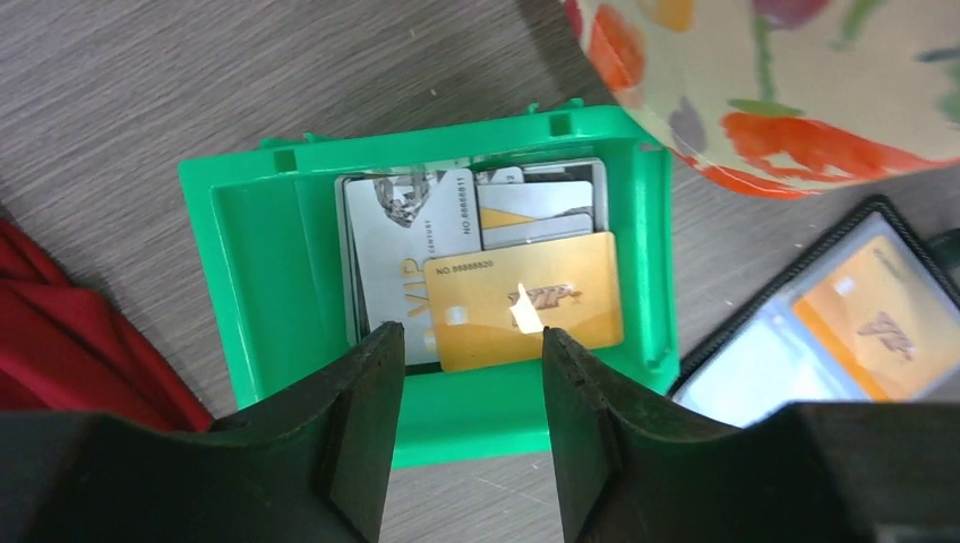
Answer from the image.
The depth at the whitish VIP card at [524, 203] is 214 millimeters.
Measured sideways from the fingers, the position of the orange-yellow credit card at [517, 289] is 20 millimeters right.
Horizontally, the whitish VIP card at [524, 203] is offset from the gripper to the right.
Moving straight along its axis, the tool tip reaches the level of the orange-yellow credit card at [517, 289] after 53 millimeters.
